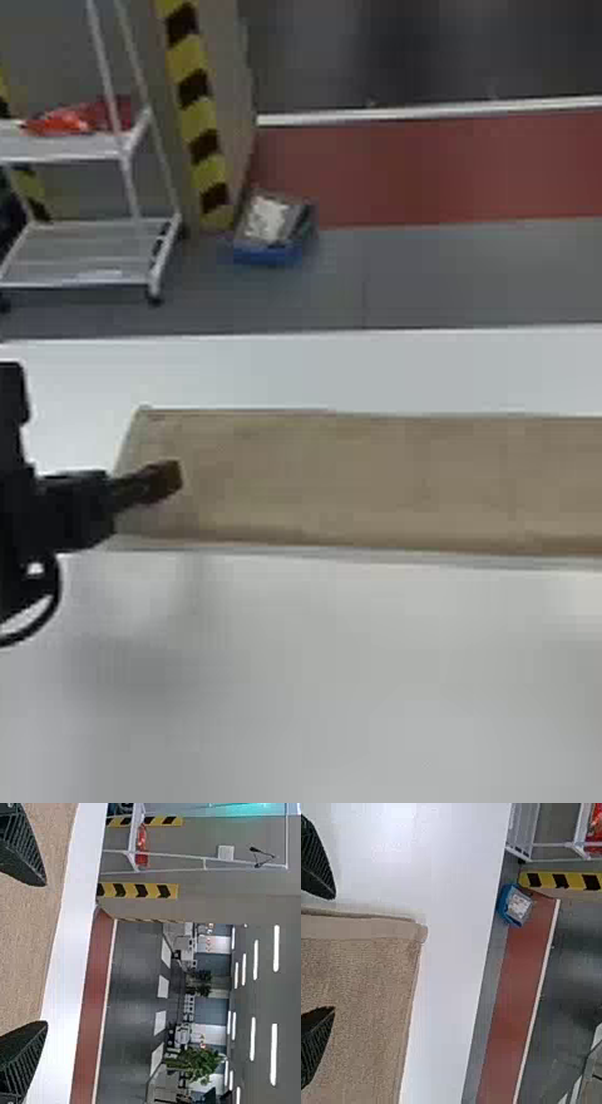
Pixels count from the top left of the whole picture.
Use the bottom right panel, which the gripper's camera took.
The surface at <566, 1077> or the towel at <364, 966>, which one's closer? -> The towel at <364, 966>
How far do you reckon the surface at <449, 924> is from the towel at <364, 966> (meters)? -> 0.116 m
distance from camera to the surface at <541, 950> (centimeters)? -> 272.8 cm
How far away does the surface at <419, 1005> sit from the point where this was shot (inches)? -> 12.0 in
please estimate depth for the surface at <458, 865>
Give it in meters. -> 0.299 m
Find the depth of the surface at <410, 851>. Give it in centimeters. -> 24.4 cm
